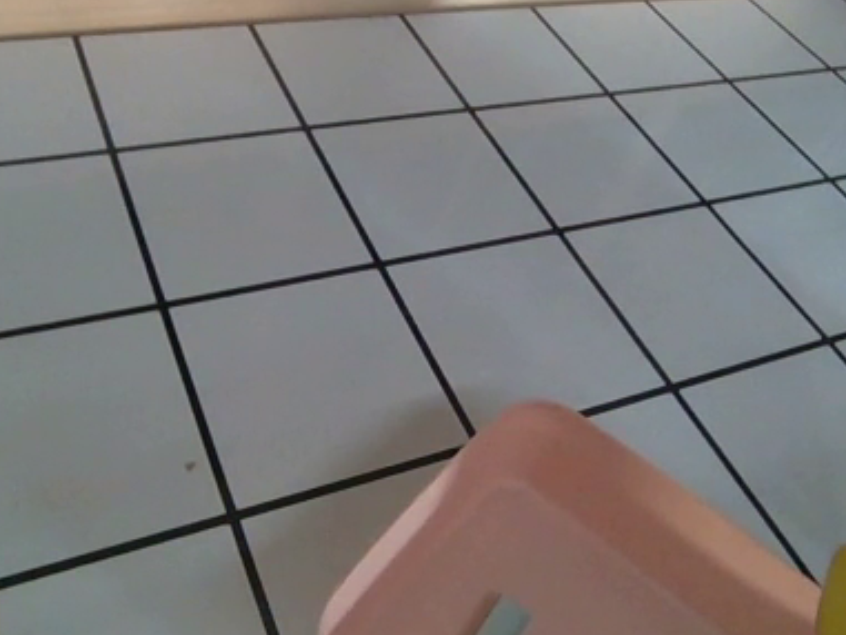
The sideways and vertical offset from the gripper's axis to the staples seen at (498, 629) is 34 millimetres to the right and 167 millimetres down.
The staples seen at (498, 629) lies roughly 221 millimetres from the fingertips.
